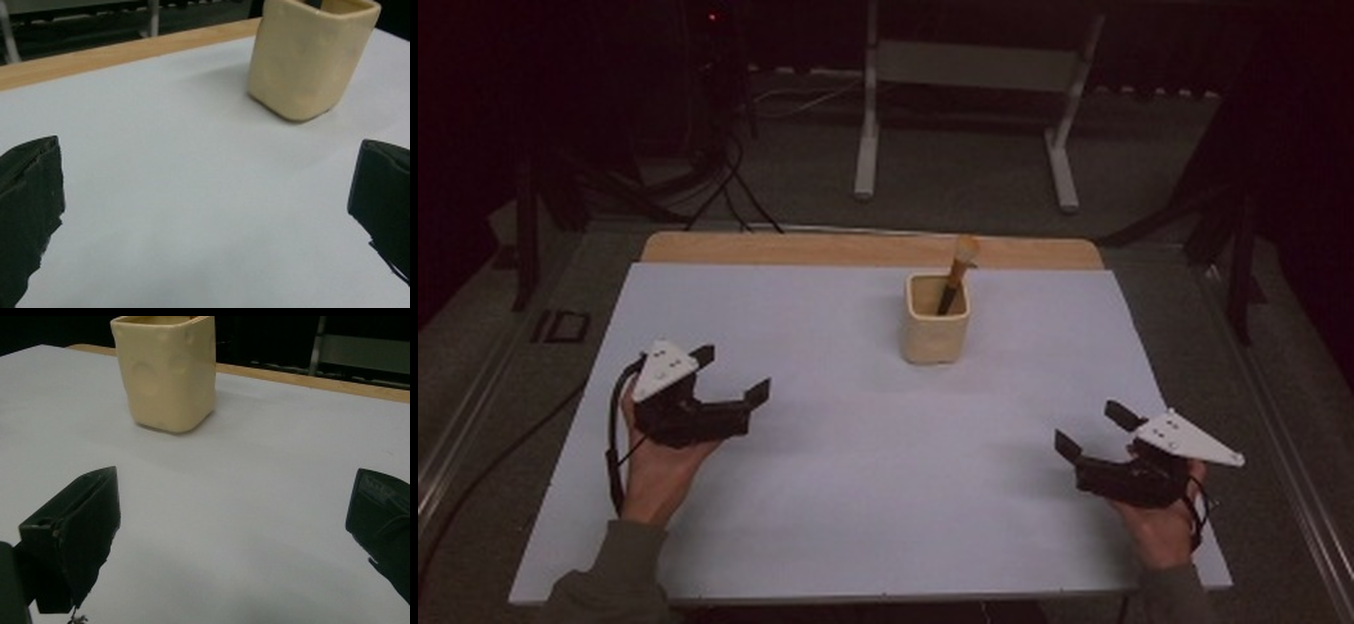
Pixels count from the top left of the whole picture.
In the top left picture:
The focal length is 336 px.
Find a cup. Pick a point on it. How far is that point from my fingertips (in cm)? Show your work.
Where the fingertips would meet: pixel (204, 165), depth ≈ 11.4 cm
Cup: pixel (312, 48), depth ≈ 28.6 cm
Ahead = object depth - fingertip depth = 28.6 - 11.4 = 17.2 cm
Right of the fingertips ≈ 10.7 cm
Down from the fingertips ≈ -8.9 cm
Distance = √(ahead² + right² + down²) = √(17.2² + 10.7² + (-8.9)²) = 22.1 cm
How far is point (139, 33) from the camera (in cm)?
205.0
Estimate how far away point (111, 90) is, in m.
0.36
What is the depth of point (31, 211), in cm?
7.8
